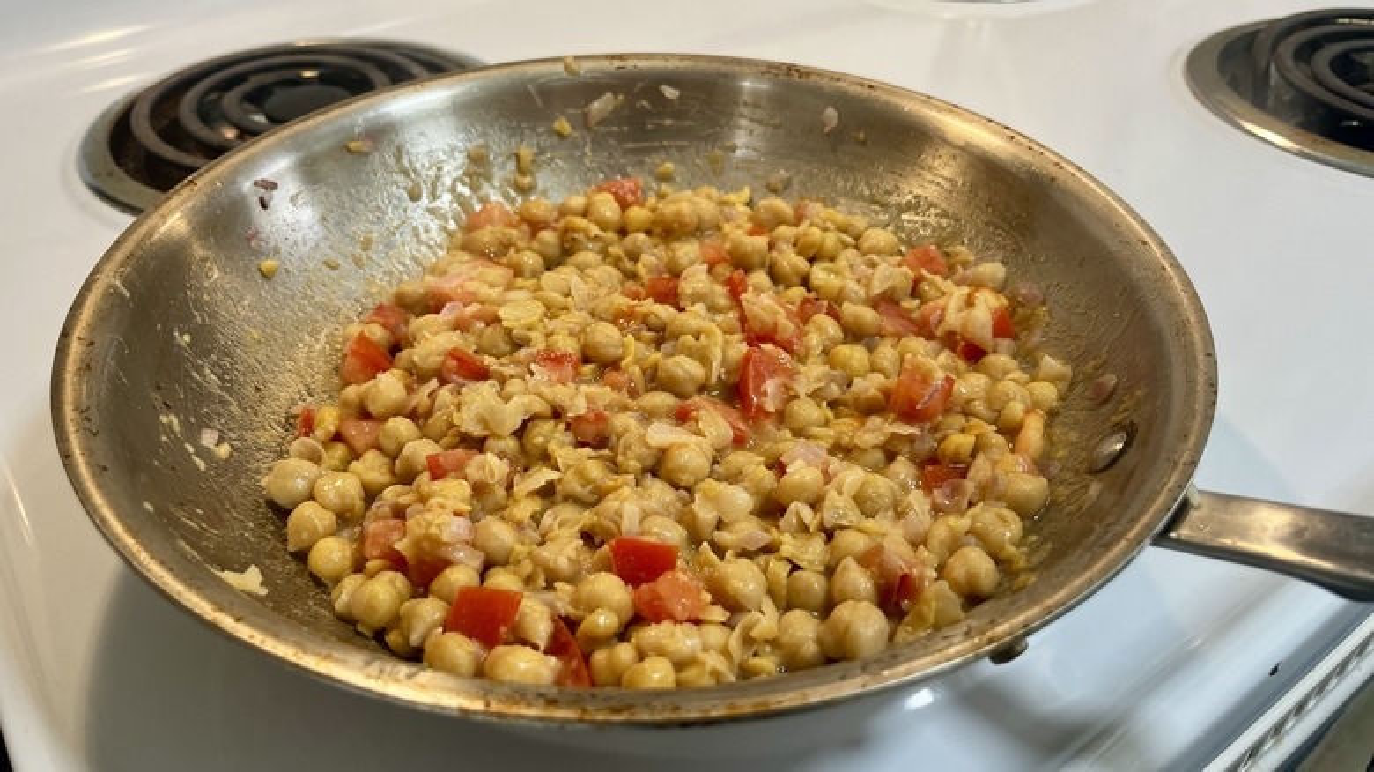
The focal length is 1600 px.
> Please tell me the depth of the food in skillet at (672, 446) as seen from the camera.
44.0 centimeters
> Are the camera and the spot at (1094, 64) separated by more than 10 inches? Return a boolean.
True
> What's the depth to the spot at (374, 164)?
50.2 centimeters
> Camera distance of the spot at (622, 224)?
53.0 centimeters
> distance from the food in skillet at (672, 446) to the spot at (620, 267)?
10.5 centimeters
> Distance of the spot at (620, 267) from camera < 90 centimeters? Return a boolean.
True
